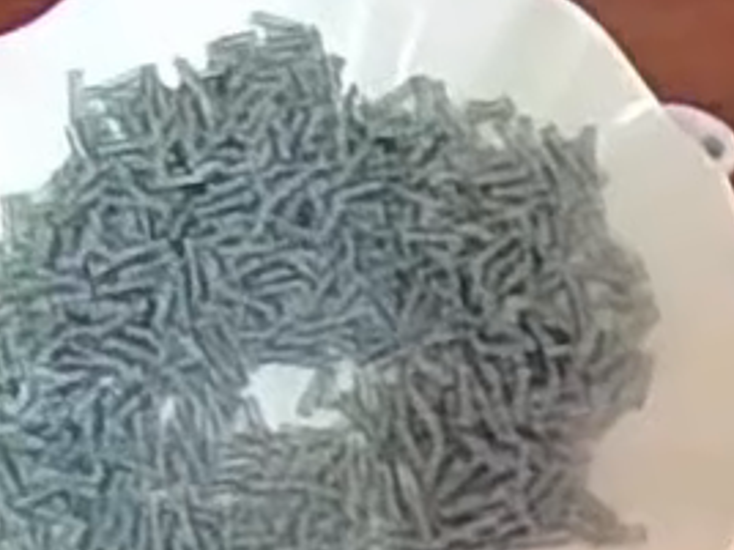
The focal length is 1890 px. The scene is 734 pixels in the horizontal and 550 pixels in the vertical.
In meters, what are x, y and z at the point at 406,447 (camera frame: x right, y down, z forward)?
(0.008, 0.034, 0.375)

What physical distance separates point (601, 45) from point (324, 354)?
8.6cm

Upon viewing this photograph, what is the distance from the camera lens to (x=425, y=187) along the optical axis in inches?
15.32

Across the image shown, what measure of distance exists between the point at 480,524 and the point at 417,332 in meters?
0.042

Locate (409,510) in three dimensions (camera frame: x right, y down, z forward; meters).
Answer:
(0.008, 0.046, 0.370)

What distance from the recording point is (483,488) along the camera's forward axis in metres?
0.368

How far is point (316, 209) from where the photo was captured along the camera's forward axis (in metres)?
0.389

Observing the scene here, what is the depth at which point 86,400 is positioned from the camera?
1.240 feet

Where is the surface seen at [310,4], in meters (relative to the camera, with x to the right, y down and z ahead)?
(-0.012, -0.058, 0.405)

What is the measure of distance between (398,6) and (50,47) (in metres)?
0.074

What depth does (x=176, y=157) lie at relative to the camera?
1.280 feet

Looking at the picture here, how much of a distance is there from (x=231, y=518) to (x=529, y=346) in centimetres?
6.8

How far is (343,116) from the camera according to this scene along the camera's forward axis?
0.395m

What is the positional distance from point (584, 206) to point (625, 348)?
3.1 centimetres

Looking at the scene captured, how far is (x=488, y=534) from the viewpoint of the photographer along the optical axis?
14.37 inches

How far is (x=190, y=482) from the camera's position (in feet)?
1.237

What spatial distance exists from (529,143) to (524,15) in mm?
28

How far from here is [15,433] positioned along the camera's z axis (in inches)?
14.76
